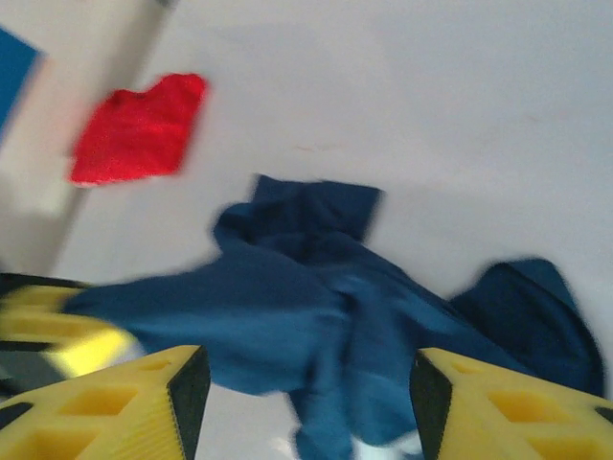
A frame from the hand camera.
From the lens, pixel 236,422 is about 39.0 cm away.
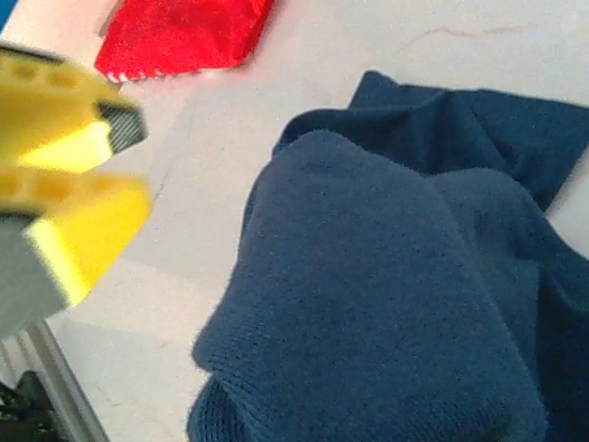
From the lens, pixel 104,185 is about 15.3 cm away.
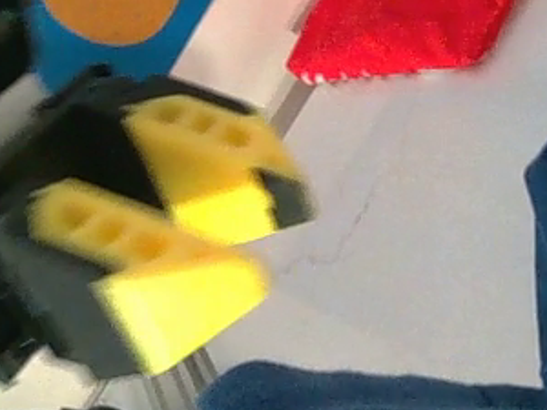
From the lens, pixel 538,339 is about 40.8 cm away.
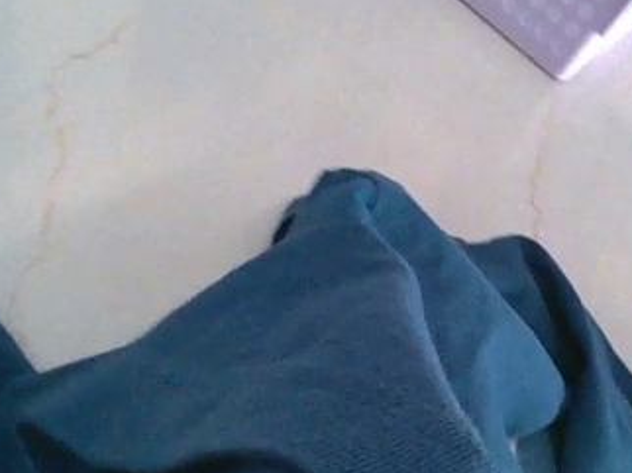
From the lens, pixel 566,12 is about 49.6 cm away.
